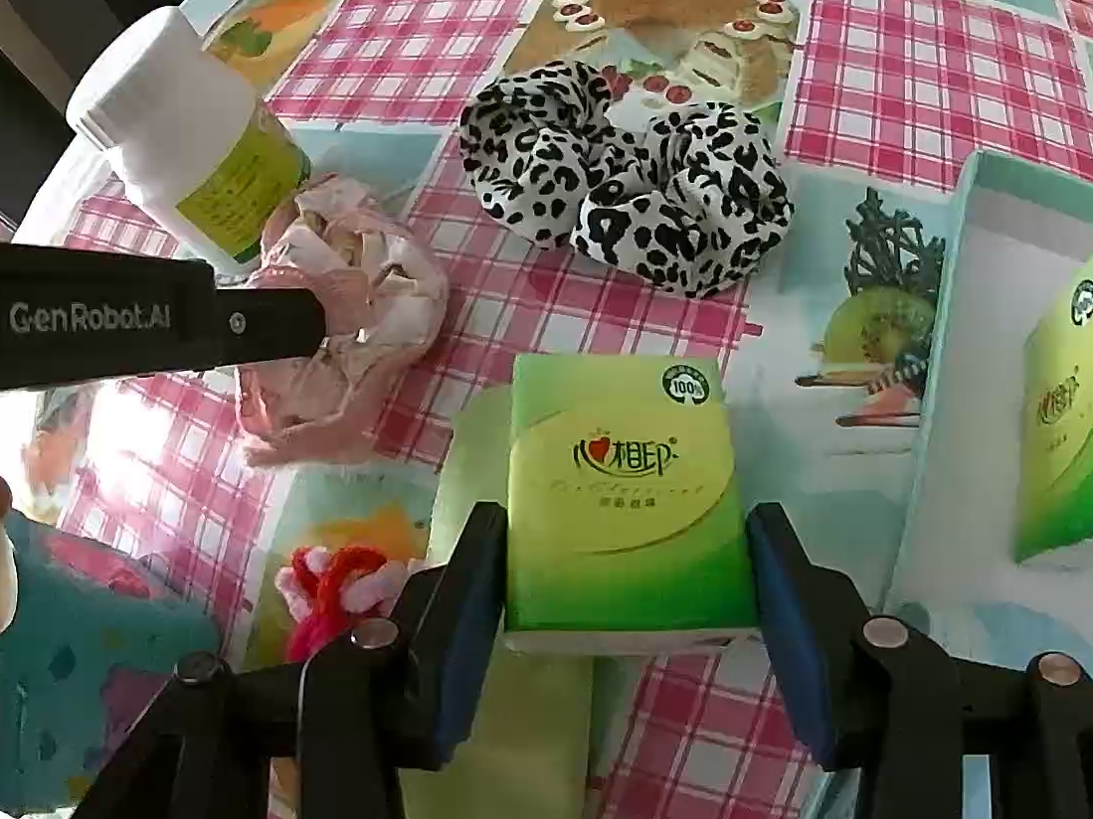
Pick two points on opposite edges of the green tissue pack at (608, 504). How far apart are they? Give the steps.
True size ≈ 4.4 cm
Opposite edges: (508, 504), (739, 504)
Apparent size = 739 - 508 = 231 px
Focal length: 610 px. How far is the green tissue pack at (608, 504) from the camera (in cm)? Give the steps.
Distance = focal length * true size / apparent size = 610 * 4.4 / 231 = 11.6 cm
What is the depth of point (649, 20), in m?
0.217
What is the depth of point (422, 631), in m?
0.079
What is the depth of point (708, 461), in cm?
11.8
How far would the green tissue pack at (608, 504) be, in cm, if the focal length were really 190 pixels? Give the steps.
Distance = focal length * true size / apparent size = 190 * 4.4 / 231 = 3.6 cm
